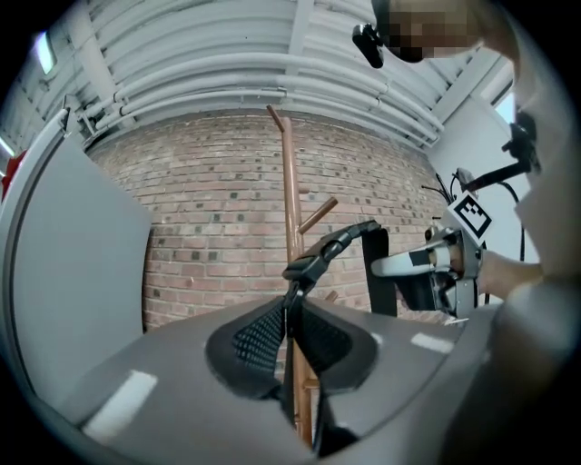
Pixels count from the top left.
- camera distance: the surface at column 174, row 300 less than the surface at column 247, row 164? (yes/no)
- Yes
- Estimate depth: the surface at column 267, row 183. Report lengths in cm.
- 67.2 cm
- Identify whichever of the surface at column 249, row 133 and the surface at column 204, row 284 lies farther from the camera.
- The surface at column 249, row 133
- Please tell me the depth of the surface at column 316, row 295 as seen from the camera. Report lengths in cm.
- 54.2 cm
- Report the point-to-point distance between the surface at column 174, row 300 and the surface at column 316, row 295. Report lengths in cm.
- 60.8 cm
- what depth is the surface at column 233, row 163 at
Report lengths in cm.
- 68.2 cm
